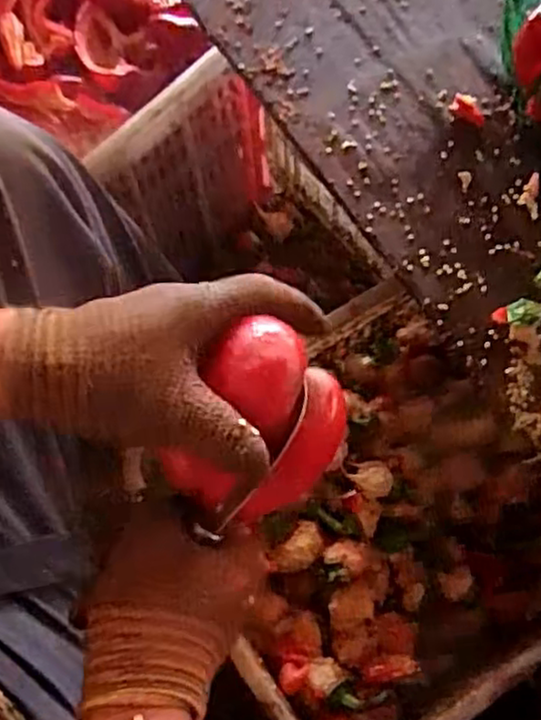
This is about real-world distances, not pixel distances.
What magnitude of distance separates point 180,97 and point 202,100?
50 mm

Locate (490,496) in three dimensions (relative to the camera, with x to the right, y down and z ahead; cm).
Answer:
(21.2, 13.4, 61.9)

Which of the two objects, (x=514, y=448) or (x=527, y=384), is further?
(x=514, y=448)

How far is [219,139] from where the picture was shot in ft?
2.769

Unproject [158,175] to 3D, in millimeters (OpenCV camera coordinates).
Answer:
(-113, -188, 799)

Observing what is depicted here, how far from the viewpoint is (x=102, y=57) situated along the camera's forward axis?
2.482ft

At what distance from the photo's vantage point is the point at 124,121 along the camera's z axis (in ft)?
2.413

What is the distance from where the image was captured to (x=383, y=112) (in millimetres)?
619

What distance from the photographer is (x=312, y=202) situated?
3.008ft

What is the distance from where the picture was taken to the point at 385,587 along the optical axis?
1.970ft

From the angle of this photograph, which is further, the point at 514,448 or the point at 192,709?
the point at 514,448

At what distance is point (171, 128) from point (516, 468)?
1.591 ft

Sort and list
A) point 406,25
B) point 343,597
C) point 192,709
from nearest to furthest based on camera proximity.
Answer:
point 192,709 → point 343,597 → point 406,25

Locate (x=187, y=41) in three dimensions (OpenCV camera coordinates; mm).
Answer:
(-76, -314, 774)

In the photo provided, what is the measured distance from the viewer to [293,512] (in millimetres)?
610

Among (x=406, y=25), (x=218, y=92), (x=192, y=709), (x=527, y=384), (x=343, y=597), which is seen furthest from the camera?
(x=218, y=92)

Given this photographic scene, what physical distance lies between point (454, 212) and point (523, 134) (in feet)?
0.320

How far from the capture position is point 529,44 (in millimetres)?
609

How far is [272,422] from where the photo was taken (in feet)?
1.087

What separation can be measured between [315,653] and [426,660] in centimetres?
10.8

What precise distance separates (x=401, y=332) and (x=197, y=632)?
45.0 centimetres

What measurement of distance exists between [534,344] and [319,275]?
488mm

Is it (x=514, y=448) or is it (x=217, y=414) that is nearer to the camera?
(x=217, y=414)
